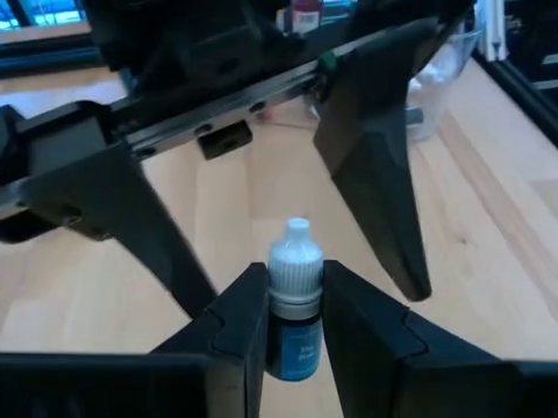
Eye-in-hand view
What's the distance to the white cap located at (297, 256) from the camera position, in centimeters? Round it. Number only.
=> 10
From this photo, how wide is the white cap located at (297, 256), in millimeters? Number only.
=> 14
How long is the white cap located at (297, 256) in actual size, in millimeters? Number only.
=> 27
